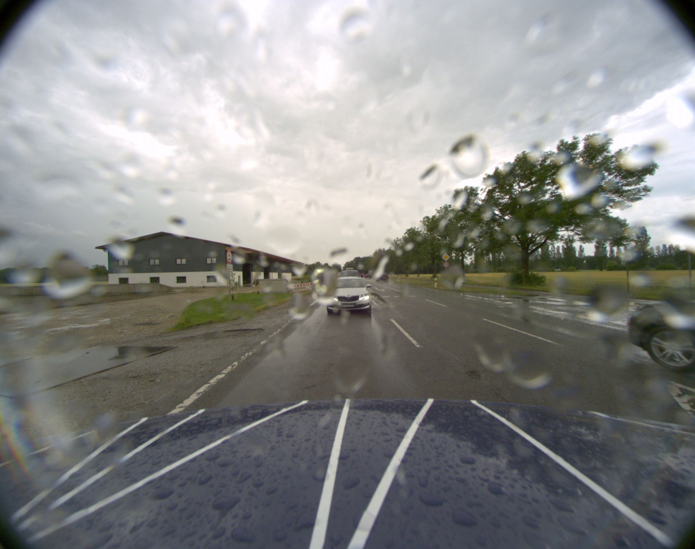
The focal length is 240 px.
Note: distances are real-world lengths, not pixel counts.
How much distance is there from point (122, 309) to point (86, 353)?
14198 mm

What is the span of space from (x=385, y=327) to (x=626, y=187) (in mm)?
24063

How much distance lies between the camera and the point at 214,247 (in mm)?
46125

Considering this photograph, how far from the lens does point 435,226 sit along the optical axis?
38.1m

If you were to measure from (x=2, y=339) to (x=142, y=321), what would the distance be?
420 cm

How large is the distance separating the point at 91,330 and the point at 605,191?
34.3m

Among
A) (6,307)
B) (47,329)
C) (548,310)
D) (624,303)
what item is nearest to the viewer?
(548,310)

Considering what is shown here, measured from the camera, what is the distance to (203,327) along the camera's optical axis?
30.0 ft

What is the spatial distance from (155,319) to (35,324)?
6.07 meters

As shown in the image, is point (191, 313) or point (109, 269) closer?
point (191, 313)

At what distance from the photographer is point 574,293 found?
16690 millimetres

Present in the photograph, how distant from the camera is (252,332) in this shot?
746 centimetres

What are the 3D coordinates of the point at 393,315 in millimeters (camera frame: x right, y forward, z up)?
(1695, 9270, -1462)

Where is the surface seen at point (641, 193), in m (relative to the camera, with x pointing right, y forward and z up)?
(21.75, 18.16, 6.23)

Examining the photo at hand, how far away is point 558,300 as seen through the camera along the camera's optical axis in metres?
13.9

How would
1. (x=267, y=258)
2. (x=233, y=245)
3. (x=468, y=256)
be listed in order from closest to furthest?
(x=468, y=256), (x=233, y=245), (x=267, y=258)

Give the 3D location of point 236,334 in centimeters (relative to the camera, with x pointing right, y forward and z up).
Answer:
(-342, 741, -175)

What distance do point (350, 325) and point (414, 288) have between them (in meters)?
18.2

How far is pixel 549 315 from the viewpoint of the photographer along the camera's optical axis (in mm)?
9081

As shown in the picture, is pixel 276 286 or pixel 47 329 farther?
pixel 276 286

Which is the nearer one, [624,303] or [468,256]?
[624,303]

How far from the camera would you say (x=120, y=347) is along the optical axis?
7.43 meters

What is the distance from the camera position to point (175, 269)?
46.1 metres
